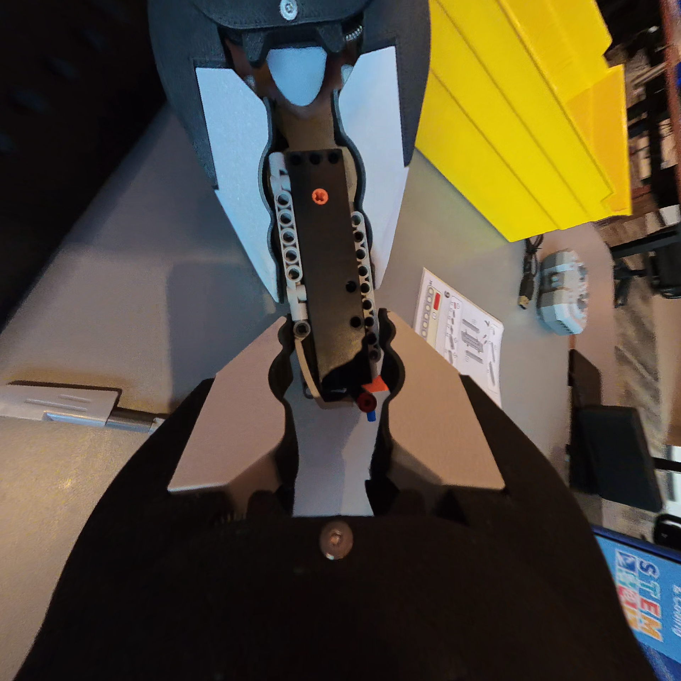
Estimate how far from the lens the spot at (538, 368) is. [centimeters] Leave out the unit.
34.4
the depth at the red pin at pixel (366, 399) (centimeters)? Leave out the unit.
12.2
Can you tell me whether the spot at (154, 139) or the spot at (299, 71) is closer to the camera?
spot at (299, 71)
Range to the spot at (260, 244) (centimeters)? Leave out the unit.
13.8
How far from the camera would you say the spot at (171, 145) is (centimeters)? Leave out the unit.
15.3
Would you say the spot at (273, 452) or the spot at (102, 440) is farther from the camera?
spot at (102, 440)
